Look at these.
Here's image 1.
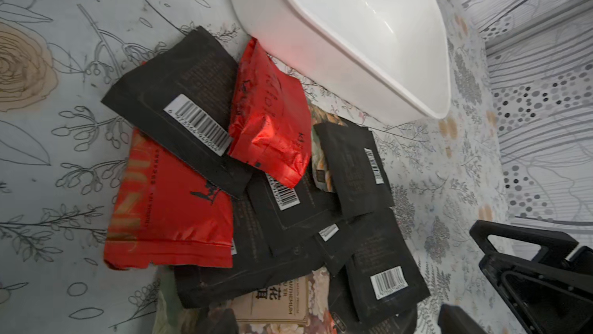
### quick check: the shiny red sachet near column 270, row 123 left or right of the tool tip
Aligning the TCP with the shiny red sachet near column 270, row 123 requires a shift to the left.

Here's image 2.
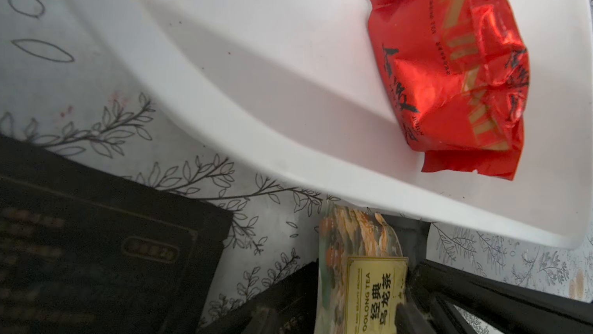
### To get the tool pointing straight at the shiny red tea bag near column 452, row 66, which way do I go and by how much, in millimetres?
To line the gripper up with the shiny red tea bag near column 452, row 66, it should move 50 mm to the right and 74 mm up.

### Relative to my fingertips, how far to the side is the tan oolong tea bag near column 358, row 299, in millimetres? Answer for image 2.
The lateral offset of the tan oolong tea bag near column 358, row 299 from the gripper fingertips is 11 mm to the right.

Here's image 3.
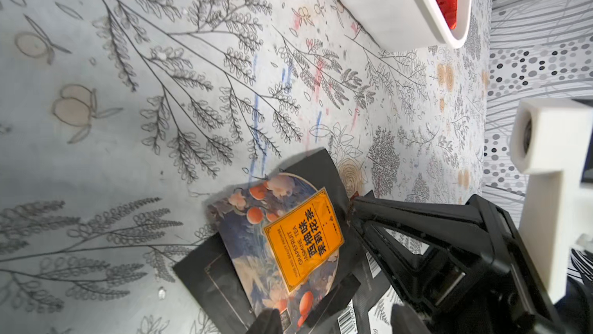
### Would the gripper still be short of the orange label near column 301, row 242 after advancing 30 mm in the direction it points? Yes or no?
yes

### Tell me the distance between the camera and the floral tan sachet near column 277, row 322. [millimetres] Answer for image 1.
Measured from the camera, the floral tan sachet near column 277, row 322 is 149 mm away.

